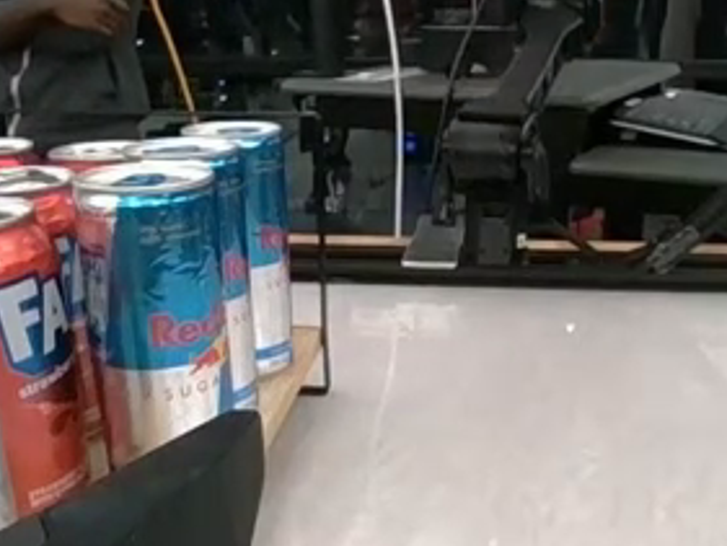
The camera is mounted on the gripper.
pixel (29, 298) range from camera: 12.0 in
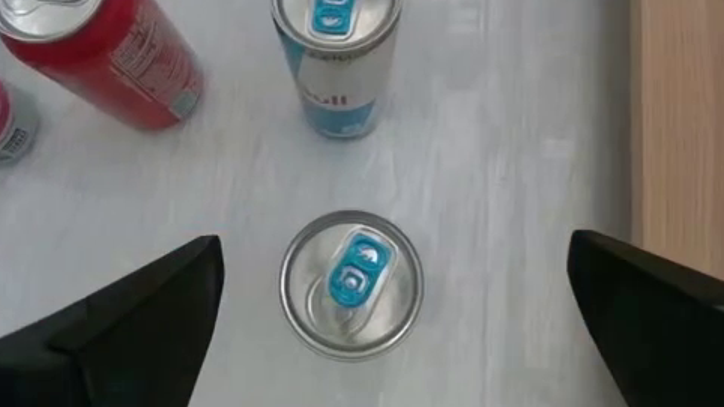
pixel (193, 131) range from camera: 12.5 in
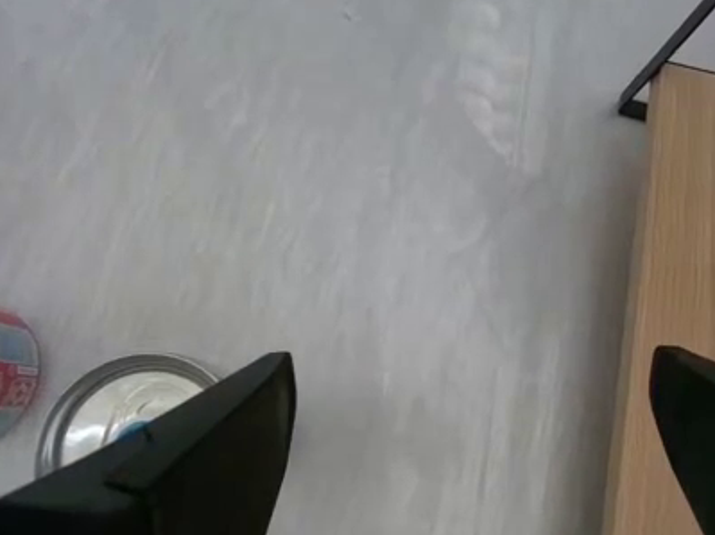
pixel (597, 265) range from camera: 12.3 in
